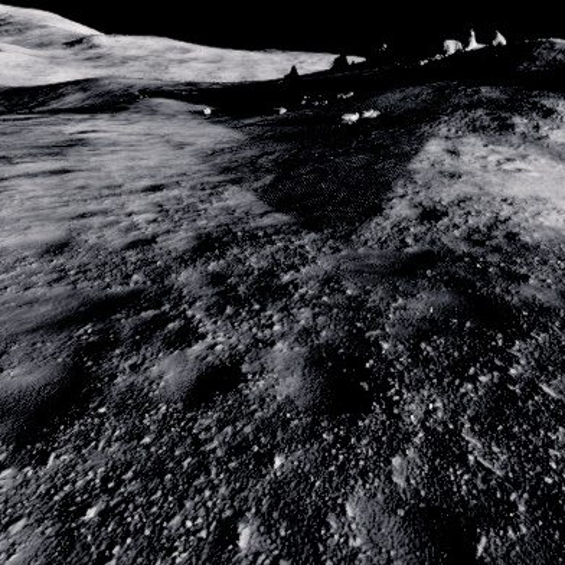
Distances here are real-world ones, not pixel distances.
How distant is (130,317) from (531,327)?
397 centimetres

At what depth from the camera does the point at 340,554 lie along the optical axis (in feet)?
7.04

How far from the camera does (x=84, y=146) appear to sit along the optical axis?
15.3 m

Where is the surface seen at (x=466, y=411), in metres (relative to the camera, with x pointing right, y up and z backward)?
(1.31, -0.93, -3.22)

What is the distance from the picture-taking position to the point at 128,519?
2358mm

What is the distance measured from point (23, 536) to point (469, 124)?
19486 millimetres

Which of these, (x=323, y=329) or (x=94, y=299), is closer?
(x=323, y=329)

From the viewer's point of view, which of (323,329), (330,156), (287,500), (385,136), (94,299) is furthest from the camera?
(385,136)

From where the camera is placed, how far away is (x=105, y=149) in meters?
15.1

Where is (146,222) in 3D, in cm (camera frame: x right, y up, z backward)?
(-238, 100, -819)

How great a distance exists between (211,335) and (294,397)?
128cm

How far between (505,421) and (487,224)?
229 inches

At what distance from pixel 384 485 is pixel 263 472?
2.36ft

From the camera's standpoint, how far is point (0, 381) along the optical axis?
3.59 m

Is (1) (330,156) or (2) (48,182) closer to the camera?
(2) (48,182)

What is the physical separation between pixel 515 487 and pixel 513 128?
1837 cm

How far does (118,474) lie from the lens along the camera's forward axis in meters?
2.66

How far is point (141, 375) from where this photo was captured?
12.1 ft

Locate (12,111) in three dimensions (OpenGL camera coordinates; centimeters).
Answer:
(-3401, 2111, -6050)

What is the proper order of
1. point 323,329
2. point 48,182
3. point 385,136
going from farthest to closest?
point 385,136, point 48,182, point 323,329

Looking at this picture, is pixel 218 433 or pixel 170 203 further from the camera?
pixel 170 203

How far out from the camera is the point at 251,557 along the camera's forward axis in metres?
2.14

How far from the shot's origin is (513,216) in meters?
8.62
